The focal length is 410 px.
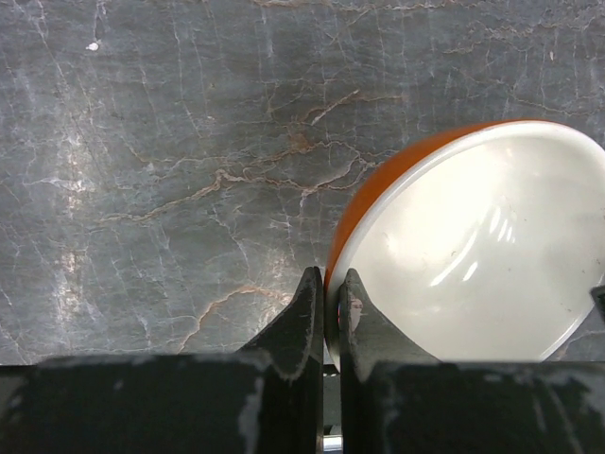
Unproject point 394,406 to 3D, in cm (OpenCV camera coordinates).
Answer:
(0.7, 1.4, 3.2)

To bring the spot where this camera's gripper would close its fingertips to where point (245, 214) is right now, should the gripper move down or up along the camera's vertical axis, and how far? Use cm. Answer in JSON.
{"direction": "up", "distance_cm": 2.6}

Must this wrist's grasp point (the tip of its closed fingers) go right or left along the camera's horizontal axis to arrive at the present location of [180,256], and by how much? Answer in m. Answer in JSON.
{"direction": "left", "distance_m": 0.076}

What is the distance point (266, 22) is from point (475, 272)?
0.159 metres

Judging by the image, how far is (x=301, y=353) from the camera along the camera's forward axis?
3.04 inches

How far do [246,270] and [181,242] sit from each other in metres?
0.039

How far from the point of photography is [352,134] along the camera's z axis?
0.234 m

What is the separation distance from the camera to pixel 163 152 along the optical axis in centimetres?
21.2

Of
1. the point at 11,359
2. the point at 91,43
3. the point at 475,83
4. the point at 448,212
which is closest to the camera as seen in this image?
the point at 448,212

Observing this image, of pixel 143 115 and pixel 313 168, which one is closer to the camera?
pixel 143 115

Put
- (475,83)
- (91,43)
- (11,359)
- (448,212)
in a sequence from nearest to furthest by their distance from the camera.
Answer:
(448,212) < (91,43) < (11,359) < (475,83)

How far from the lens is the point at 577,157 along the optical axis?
12.8 centimetres

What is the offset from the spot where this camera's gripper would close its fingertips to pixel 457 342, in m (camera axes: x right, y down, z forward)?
(0.055, 0.030, 0.020)

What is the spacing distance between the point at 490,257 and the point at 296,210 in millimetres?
109

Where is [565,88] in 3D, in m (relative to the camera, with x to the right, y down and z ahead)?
(0.181, -0.095, 0.264)

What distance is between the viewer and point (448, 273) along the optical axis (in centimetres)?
17.4

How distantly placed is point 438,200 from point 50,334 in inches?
7.96

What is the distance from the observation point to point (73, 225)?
0.686 ft

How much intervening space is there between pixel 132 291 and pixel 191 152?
80mm

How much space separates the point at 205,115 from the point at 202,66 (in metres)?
0.024

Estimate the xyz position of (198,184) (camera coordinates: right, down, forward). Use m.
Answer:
(-0.054, -0.022, 0.219)

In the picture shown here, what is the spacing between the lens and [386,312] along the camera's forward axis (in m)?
0.167

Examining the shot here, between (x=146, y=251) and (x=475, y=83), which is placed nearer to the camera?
(x=146, y=251)

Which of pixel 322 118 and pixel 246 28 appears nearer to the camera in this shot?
pixel 246 28

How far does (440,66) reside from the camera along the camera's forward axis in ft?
0.780

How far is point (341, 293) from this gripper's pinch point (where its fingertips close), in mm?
33

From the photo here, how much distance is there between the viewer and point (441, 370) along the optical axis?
0.033 m
